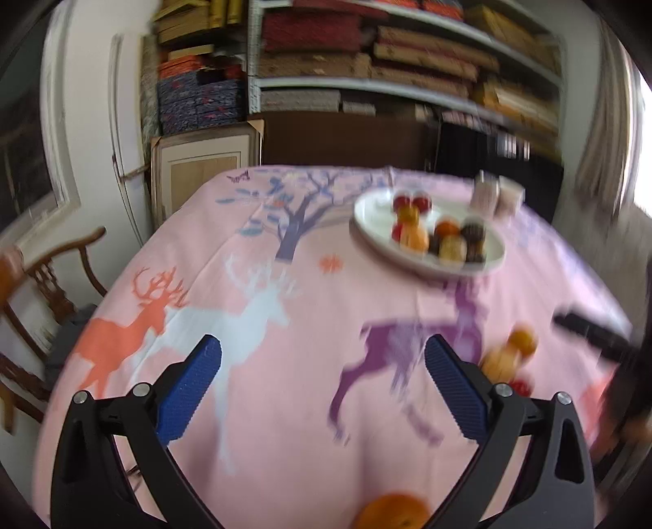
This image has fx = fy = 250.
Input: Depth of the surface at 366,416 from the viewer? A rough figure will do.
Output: It's about 17 cm away.
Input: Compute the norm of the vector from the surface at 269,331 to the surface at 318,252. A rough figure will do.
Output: The distance is about 14 cm.
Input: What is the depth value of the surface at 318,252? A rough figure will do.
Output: That's 34 cm.
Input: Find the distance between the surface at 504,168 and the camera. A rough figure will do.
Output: About 101 cm from the camera.
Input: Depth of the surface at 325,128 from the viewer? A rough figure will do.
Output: 108 cm.
